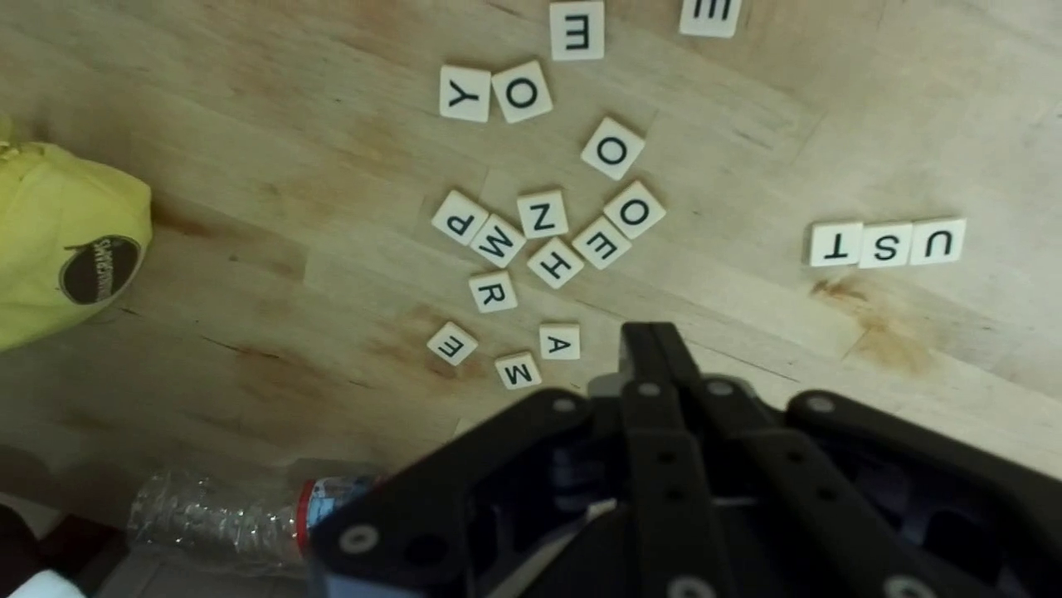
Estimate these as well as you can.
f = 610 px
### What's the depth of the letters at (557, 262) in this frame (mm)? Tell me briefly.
The letters at (557, 262) sits 264 mm from the camera.

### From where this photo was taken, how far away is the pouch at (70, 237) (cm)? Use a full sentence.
Measured from the camera, the pouch at (70, 237) is 23.5 cm away.

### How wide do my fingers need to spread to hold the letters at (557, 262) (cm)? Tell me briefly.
The estimated width of the letters at (557, 262) is 1.9 cm.

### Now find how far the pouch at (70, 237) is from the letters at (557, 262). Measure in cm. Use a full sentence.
The actual distance between the letters at (557, 262) and the pouch at (70, 237) is close to 19.1 cm.

